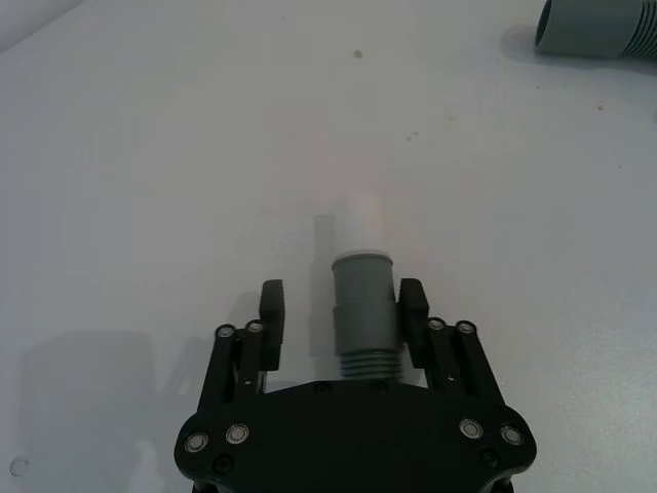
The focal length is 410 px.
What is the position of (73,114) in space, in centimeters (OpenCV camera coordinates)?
(-14.9, -7.8, 23.4)

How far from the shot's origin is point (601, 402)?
17.9 cm

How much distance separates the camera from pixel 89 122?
23.2 centimetres

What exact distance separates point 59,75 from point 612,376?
344 millimetres

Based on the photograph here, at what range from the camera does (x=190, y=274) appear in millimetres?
198

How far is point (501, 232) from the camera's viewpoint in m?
0.209

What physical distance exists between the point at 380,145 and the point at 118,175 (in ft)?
0.476

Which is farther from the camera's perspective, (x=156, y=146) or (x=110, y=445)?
(x=156, y=146)

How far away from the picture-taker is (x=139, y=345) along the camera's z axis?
7.27 inches

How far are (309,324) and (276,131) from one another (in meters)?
0.112

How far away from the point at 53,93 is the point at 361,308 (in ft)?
0.744

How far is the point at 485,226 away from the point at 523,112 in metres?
0.084

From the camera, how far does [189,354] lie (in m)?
0.184

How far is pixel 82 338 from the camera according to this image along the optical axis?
185 mm

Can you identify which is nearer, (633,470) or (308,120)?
(633,470)

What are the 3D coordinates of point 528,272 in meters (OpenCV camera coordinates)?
(0.101, 0.012, 0.202)

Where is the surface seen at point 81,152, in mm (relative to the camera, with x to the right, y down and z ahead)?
(-138, -54, 224)

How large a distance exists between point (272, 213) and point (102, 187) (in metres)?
0.094

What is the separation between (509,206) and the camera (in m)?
0.215

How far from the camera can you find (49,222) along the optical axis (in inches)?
8.16
